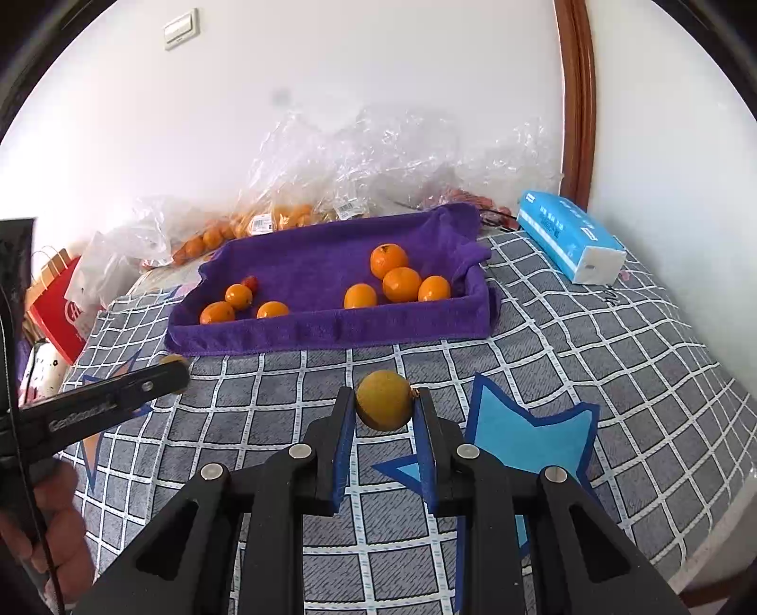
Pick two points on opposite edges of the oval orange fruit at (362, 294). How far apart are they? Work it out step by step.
True span ~ 3.0 cm
Edges: (344, 296), (376, 294)
Span in pixels = sqrt((376 - 344)**2 + (296 - 294)**2) = 32 px
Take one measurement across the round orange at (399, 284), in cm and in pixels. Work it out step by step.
True span ~ 3.8 cm
Edges: (382, 284), (420, 284)
Span in pixels = 420 - 382 = 38 px
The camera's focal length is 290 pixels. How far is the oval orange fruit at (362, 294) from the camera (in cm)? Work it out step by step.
Distance from the camera = focal length * true span / span in pixels = 290 * 3.0 / 32 = 27.2 cm
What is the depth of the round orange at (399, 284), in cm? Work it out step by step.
Distance from the camera = focal length * true span / span in pixels = 290 * 3.8 / 38 = 29.0 cm
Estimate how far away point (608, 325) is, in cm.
23.6
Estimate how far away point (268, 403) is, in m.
0.22
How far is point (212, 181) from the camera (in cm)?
48.7
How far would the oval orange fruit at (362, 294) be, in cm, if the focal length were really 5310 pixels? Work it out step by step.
Distance from the camera = focal length * true span / span in pixels = 5310 * 3.0 / 32 = 497.8 cm
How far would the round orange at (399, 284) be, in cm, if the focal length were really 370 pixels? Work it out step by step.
Distance from the camera = focal length * true span / span in pixels = 370 * 3.8 / 38 = 37.0 cm
